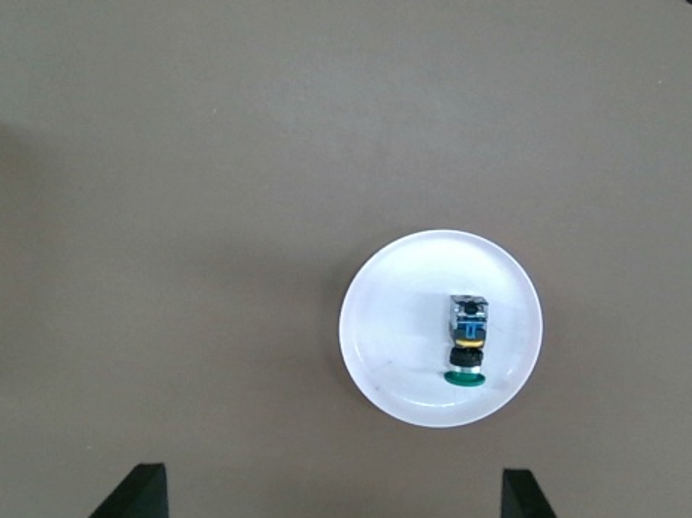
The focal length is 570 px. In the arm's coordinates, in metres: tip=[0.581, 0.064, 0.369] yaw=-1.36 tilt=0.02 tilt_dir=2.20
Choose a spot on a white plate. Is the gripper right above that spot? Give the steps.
White plate: pixel (394, 312)
Going straight down, the gripper lands at: (367, 290)
Offset right in the image ≈ 0.025 m
Offset up in the image ≈ -0.023 m
Image right, in the arm's axes = (cos(yaw), sin(yaw)) = (cos(-1.36), sin(-1.36)) = (0.209, -0.978)
Image up, in the arm's axes = (-sin(yaw), cos(yaw)) = (0.978, 0.209)
Move = offset right * image right + offset up * image up = 0.025 * (0.209, -0.978) + (-0.023) * (0.978, 0.209) = (-0.017, -0.029) m
Target = tip + move = (0.581, 0.064) + (-0.017, -0.029) = (0.564, 0.035) m
Length of the move = sqrt((-0.017)^2 + (-0.029)^2) = 0.034 m
Lined up (within 0.02 m)? 0.034 >= 0.02, so no
